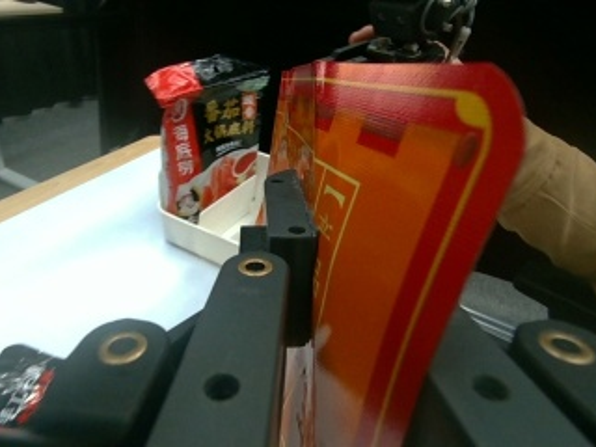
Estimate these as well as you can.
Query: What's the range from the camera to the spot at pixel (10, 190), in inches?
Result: 64.7 in
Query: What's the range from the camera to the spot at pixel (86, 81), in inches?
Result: 99.2 in
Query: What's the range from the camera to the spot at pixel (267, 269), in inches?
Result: 3.1 in
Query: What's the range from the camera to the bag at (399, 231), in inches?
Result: 2.3 in
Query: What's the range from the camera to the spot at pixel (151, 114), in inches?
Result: 61.6 in
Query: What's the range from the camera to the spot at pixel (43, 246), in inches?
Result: 17.8 in
